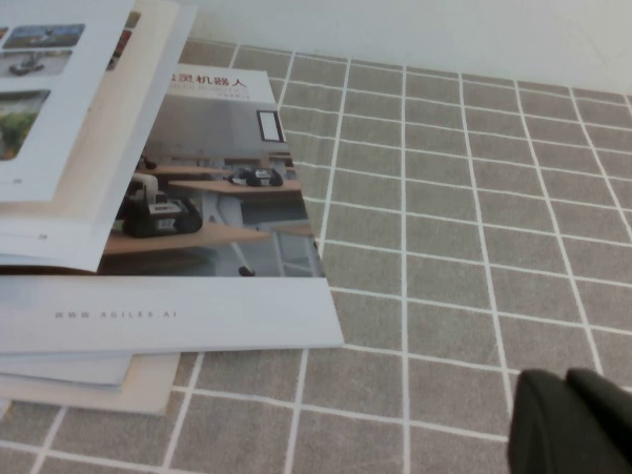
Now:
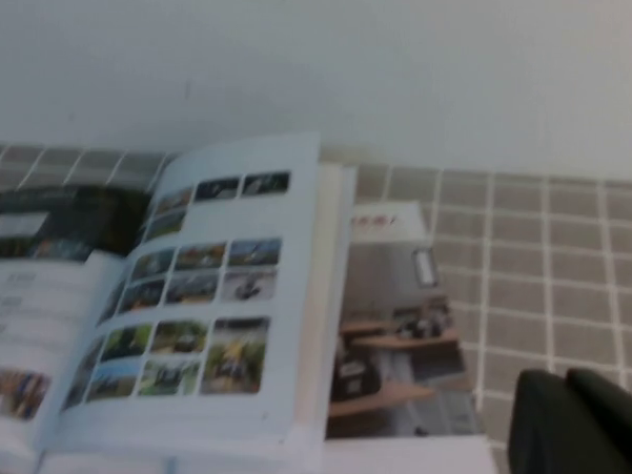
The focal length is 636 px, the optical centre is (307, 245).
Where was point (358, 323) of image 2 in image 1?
[180, 167]
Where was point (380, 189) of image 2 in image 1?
[223, 59]
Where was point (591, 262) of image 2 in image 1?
[449, 137]
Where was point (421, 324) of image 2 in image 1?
[258, 173]
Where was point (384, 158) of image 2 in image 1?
[231, 31]
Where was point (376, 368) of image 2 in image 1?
[198, 209]
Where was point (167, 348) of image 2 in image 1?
out of view
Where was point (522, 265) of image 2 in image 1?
[376, 134]
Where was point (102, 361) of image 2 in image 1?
out of view
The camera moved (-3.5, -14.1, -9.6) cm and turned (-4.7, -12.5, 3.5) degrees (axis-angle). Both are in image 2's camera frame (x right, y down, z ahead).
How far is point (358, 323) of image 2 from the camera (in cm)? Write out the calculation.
In image 1: (180, 167)
Lens distortion: small
Without the rotation = (180, 167) rotated by (4.7, 12.5, -3.5) degrees = (314, 119)
Shift in y = 119 - 323 = -204 px
Pixels from centre = 119 - 245 = -126 px
Depth = (focal length · move down - pixels from centre · move ahead) / shift = (636 · (-14.1) - (-126) · (-9.6)) / (-204) = (-8967.6 - 1209.6) / (-204) = -10177.2 / (-204) = 49.9 cm
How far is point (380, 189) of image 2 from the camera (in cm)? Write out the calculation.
In image 1: (223, 59)
Lens distortion: small
Without the rotation = (223, 59) rotated by (4.7, 12.5, -3.5) degrees = (349, 4)
Shift in y = 4 - 189 = -185 px
Pixels from centre = 4 - 245 = -241 px
Depth = (focal length · move down - pixels from centre · move ahead) / shift = (636 · (-14.1) - (-241) · (-9.6)) / (-185) = (-8967.6 - 2313.6) / (-185) = -11281.2 / (-185) = 61.0 cm
